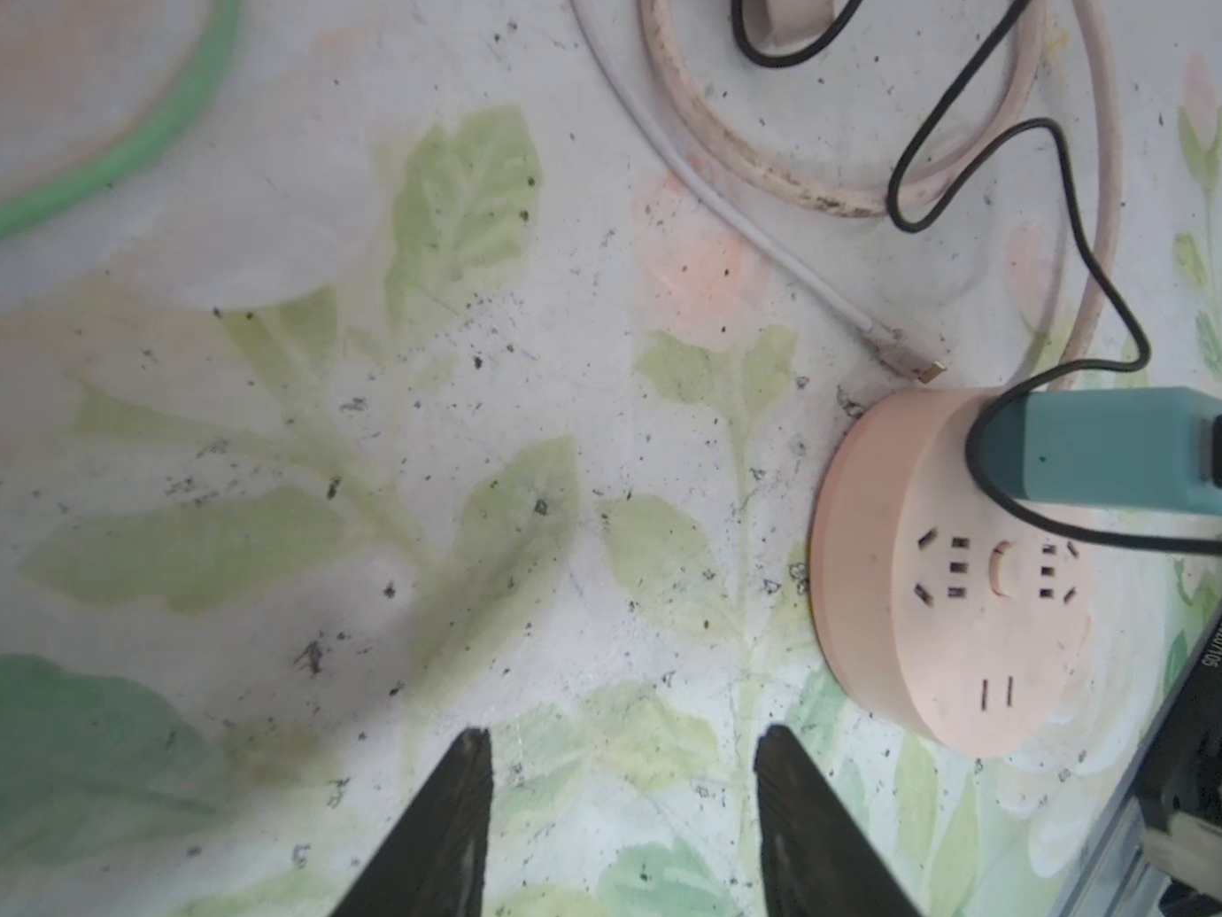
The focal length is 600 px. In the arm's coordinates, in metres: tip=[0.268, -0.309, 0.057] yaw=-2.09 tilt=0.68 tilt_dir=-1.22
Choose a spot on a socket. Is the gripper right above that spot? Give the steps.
Socket: at (952, 598)
Spot straight below the gripper: (527, 674)
Error right in the picture: about 0.112 m
Error up in the picture: about 0.008 m
Picture right, in the arm's axes = (cos(yaw), sin(yaw)) = (cos(-2.09), sin(-2.09)) = (-0.496, -0.868)
Picture up, in the arm's axes = (-sin(yaw), cos(yaw)) = (0.868, -0.496)
Move = error right * picture right + error up * picture up = 0.112 * (-0.496, -0.868) + 0.008 * (0.868, -0.496) = (-0.049, -0.101) m
New position = tip + move = (0.268, -0.309) + (-0.049, -0.101) = (0.219, -0.410) m
Length of the move = sqrt((-0.049)^2 + (-0.101)^2) = 0.112 m
Lined up (within 0.02 m)? 0.112 >= 0.02, so no
